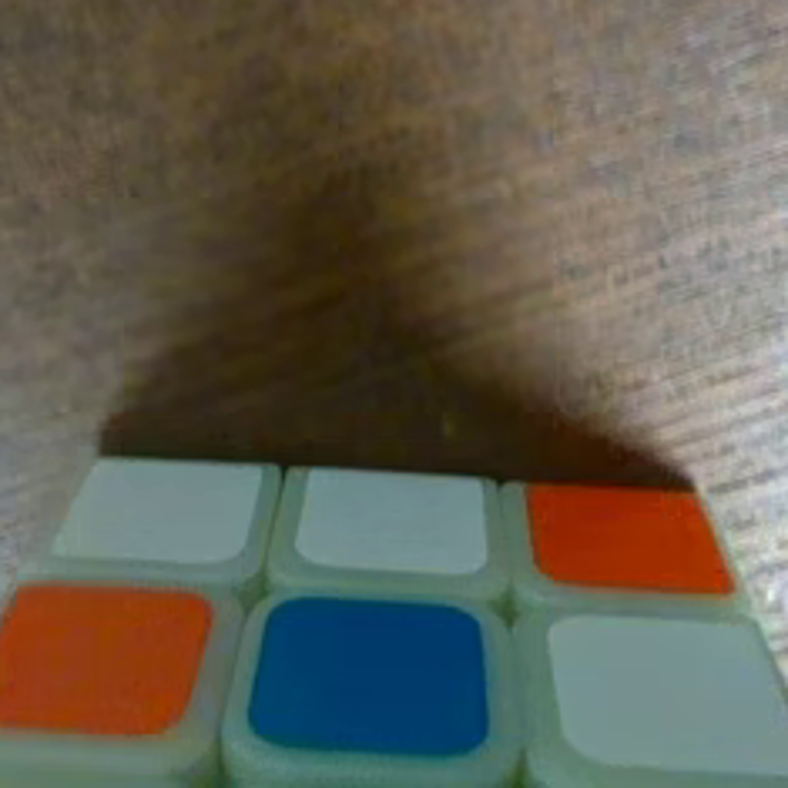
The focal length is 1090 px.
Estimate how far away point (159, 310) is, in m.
0.09
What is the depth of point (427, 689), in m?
0.07
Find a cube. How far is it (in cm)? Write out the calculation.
Position in the image: (373, 702)
Endpoints: (235, 685), (516, 701)
Size in pixels = √((516 − 235)² + (701 − 685)²) = 281 px
Physical size ≈ 1.8 cm
Depth = focal length × physical size / size in pixels = 1090 × 1.8 / 281 = 7.0 cm
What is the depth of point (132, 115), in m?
0.09
